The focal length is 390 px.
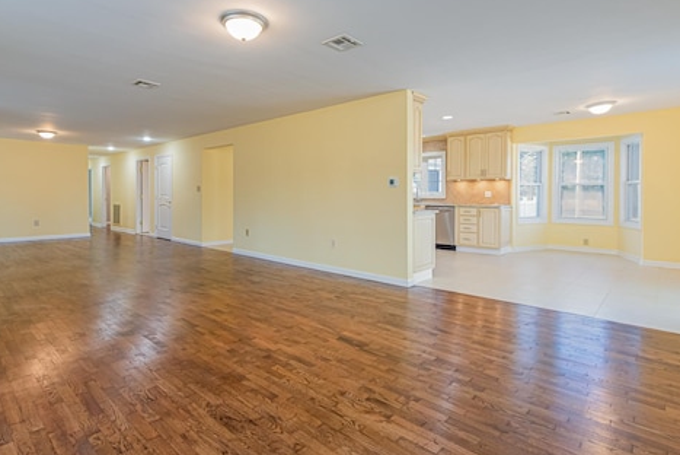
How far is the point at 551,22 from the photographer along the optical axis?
2.88m

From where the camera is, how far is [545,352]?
308 cm

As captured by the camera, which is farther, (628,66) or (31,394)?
(628,66)

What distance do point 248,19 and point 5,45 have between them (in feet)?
7.47

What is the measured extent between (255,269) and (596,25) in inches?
197

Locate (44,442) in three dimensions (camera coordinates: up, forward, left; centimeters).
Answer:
(-100, 184, 139)

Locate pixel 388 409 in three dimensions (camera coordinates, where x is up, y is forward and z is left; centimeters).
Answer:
(-98, 223, -25)

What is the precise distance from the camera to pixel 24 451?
178 cm

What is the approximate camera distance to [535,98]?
529 centimetres

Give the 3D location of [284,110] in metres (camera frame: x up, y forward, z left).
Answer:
(1.83, 5.84, 0.87)

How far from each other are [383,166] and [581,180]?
505cm

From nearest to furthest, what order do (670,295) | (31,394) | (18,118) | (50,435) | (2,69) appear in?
(50,435), (31,394), (2,69), (670,295), (18,118)

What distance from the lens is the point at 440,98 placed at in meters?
5.27

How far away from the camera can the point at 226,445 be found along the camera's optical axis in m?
1.88

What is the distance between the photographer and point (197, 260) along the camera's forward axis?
6.76 metres

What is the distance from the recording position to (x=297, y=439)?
194cm

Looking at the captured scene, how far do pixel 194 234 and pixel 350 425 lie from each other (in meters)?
7.51

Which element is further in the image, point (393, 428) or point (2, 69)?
point (2, 69)

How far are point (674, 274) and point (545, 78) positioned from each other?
3.65m

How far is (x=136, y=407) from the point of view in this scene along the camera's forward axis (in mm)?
2161

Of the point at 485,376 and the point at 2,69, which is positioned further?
the point at 2,69

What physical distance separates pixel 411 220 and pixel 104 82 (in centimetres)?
401

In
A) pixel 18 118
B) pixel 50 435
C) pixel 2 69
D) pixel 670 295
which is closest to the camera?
pixel 50 435
